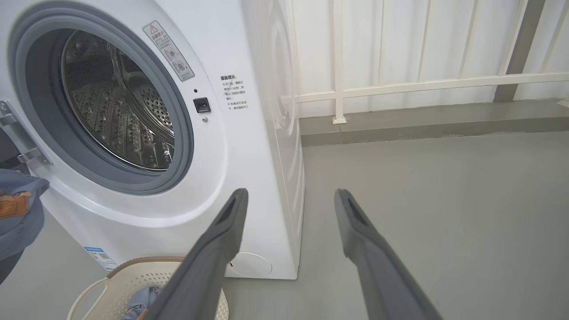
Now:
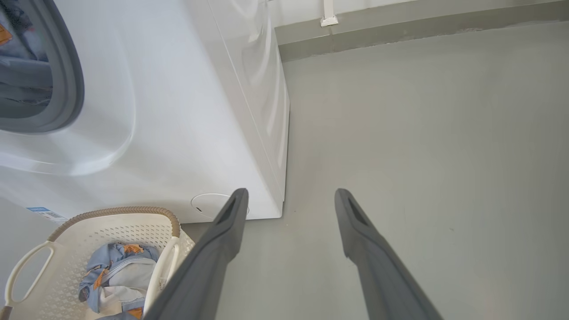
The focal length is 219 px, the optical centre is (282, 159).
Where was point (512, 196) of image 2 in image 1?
[486, 278]
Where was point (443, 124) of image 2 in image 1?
[430, 213]
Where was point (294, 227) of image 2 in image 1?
[306, 290]
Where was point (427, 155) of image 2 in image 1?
[417, 238]
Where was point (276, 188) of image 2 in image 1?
[295, 253]
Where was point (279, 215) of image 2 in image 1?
[295, 277]
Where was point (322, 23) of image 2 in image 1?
[334, 121]
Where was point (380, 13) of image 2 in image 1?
[380, 118]
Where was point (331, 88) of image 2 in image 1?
[339, 173]
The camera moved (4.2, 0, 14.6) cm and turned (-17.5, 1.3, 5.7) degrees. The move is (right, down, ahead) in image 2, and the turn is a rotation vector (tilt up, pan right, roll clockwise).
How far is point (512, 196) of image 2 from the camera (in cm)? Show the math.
In image 1: (486, 278)
Lens distortion: too large to triangulate
Depth by eye ~ 37.6 cm
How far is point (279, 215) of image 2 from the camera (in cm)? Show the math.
In image 1: (295, 277)
Lens distortion: small
Corrected for the turn = (295, 277) rotated by (17.5, -1.3, -5.7) degrees = (296, 199)
Shift in x = 296 - 279 = 17 px
Pixels from centre = 296 - 282 = 14 px
Depth = (focal length * move right - pixels from centre * move ahead) / shift = (219 * 4.2 - 14 * 14.6) / 17 = (919.8 - 204.4) / 17 = 715.4 / 17 = 42.1 cm
